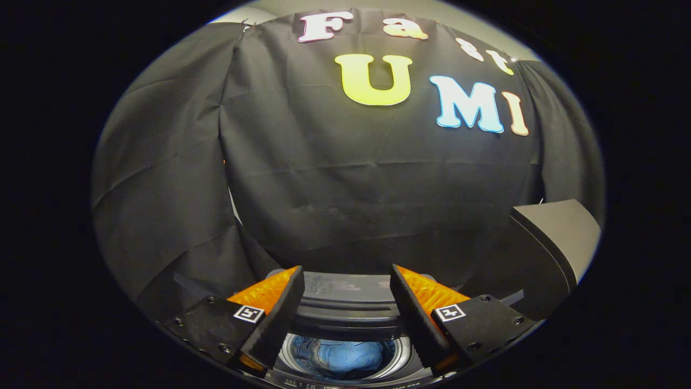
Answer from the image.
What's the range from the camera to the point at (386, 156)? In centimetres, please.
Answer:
69.5
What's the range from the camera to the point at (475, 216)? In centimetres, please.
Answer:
75.4
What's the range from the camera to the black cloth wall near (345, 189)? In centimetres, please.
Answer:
73.2
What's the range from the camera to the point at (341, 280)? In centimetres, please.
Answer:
34.2
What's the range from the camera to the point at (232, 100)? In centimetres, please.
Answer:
47.9
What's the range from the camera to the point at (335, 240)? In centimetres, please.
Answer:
78.5
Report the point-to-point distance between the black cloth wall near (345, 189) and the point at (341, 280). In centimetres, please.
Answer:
46.3
